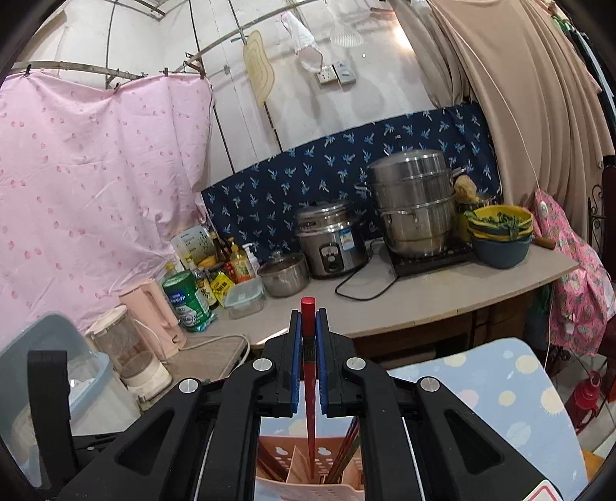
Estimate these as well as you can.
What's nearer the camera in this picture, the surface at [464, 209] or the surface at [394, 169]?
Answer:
The surface at [394, 169] is the nearer one.
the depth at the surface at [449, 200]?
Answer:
Depth: 24.9 inches.
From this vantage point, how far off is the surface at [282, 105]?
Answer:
The surface at [282, 105] sits about 39.9 inches away.
